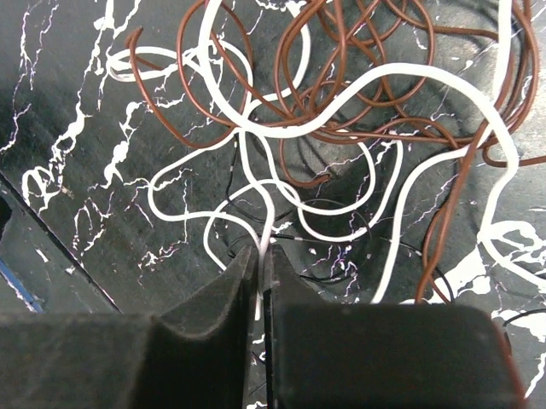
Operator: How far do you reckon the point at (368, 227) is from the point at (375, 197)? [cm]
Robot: 1.4 cm
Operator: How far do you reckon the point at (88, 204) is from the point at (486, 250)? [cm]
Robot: 21.9 cm
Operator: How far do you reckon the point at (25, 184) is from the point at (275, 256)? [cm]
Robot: 21.2 cm
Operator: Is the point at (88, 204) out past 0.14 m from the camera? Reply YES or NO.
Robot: YES
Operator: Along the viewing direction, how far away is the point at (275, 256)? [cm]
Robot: 12.4 cm
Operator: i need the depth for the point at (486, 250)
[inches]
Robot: 5.8 in
